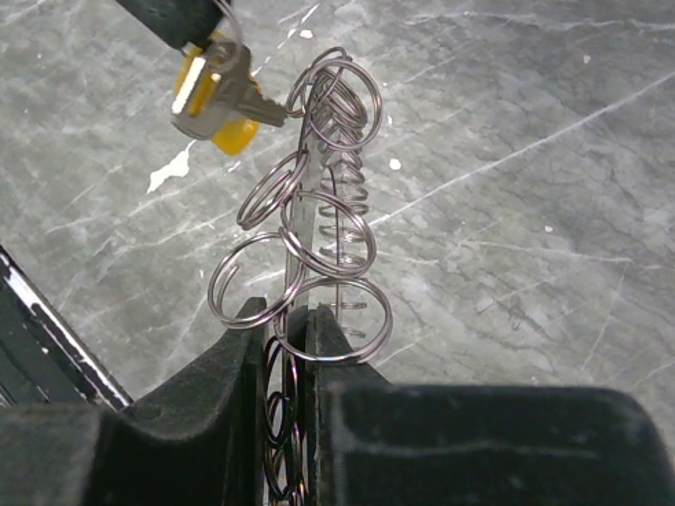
camera-to-pixel (587,374) distance: 11.9 inches
camera-to-pixel (389,362) distance: 12.6 inches
camera-to-pixel (425,46) distance: 13.8 inches
camera-to-pixel (380,37) distance: 14.0 inches
camera-to-pixel (234,442) distance: 2.9 inches
